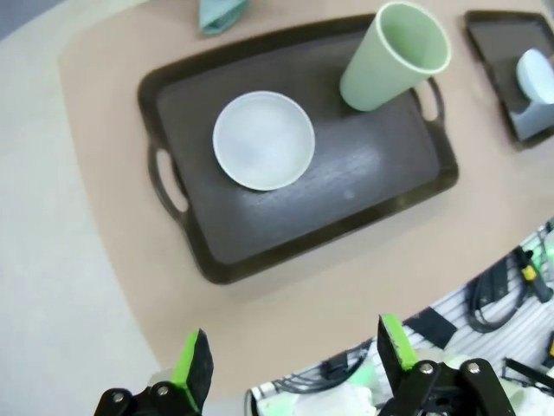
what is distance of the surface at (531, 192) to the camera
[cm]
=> 56.0
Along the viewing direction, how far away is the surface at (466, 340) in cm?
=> 67.3
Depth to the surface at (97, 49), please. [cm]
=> 34.7
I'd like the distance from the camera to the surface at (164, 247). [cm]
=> 37.4
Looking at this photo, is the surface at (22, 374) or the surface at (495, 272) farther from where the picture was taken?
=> surface at (495, 272)
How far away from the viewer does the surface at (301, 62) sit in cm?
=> 41.5
